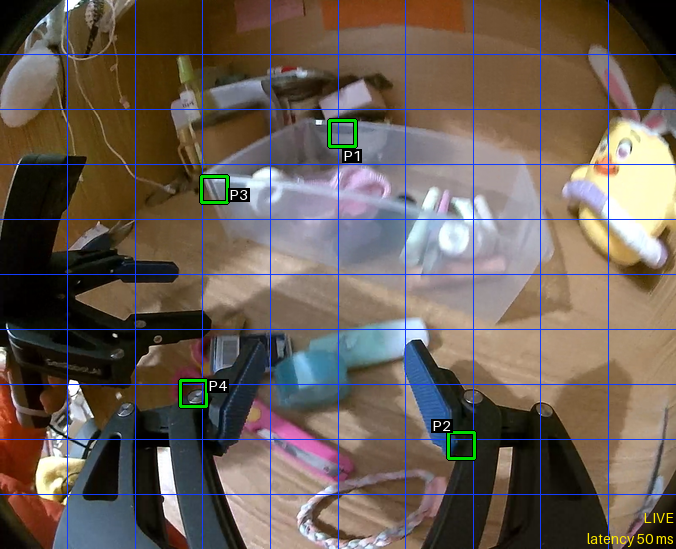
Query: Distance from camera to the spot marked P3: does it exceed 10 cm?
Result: Yes.
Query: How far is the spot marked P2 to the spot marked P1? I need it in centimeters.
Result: My estimate is 31.1 cm.
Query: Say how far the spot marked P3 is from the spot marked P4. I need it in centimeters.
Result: 18.6 cm
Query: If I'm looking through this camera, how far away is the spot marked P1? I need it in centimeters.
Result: It's 27.4 cm away.
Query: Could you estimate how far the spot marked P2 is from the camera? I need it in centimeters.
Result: I'd estimate 5.7 cm.
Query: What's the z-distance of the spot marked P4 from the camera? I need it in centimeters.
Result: 7.2 cm from the camera.
